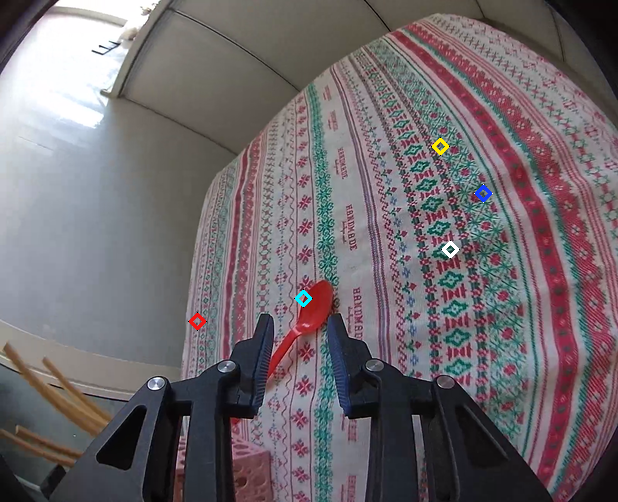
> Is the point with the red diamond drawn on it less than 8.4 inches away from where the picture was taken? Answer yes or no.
No
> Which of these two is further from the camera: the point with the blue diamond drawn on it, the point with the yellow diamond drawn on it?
point with the yellow diamond drawn on it
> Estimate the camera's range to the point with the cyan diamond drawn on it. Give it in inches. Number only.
7.9
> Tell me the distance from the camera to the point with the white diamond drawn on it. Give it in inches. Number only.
5.0
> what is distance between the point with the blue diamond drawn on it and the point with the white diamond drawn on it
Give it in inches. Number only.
1.8
